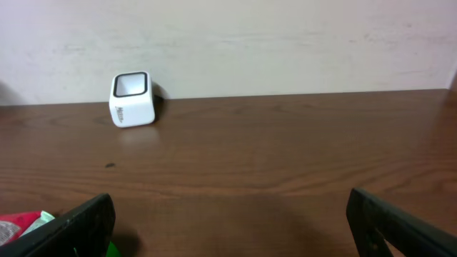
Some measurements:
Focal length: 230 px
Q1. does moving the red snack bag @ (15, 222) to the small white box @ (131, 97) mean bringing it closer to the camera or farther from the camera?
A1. Farther.

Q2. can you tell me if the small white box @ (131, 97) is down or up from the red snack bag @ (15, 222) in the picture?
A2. Up.

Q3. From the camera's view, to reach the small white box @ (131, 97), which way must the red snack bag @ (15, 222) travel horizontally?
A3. Right.

